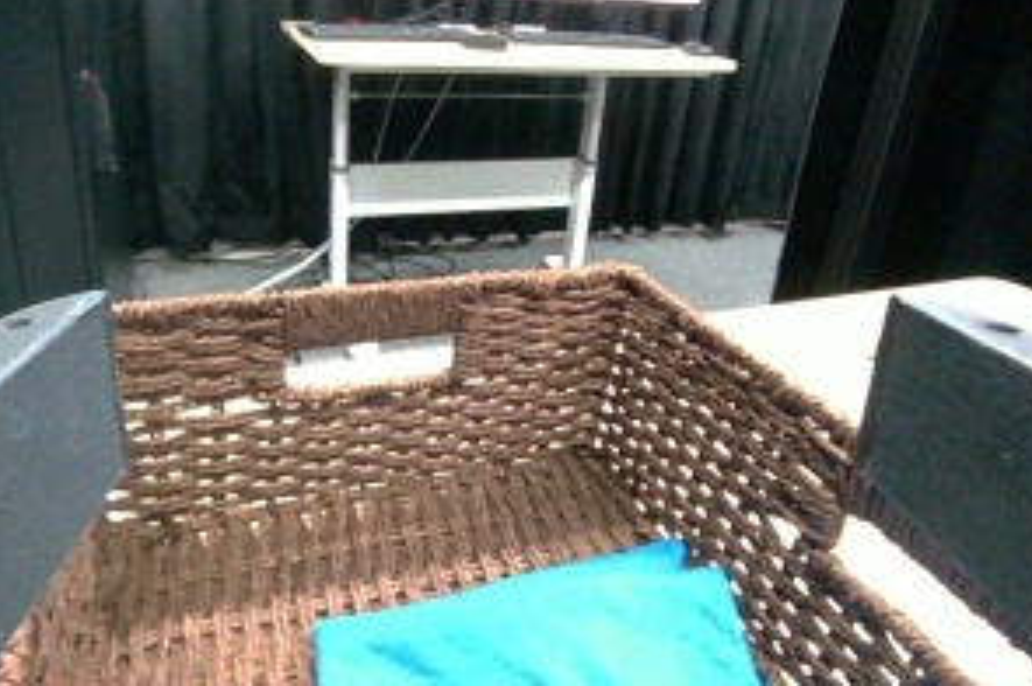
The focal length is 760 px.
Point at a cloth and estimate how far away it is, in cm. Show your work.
Pixel: (540, 635)
Opposite edges: (379, 612), (736, 612)
Apparent span = 736 - 379 = 357 px
Actual span ≈ 13.2 cm
Depth = focal length · actual span / apparent span = 760 · 13.2 / 357 = 28.1 cm
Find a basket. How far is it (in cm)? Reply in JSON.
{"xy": [383, 418], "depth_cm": 36.5}
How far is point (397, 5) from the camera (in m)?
2.089
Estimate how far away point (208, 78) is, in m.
2.157
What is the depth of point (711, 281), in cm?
246.0
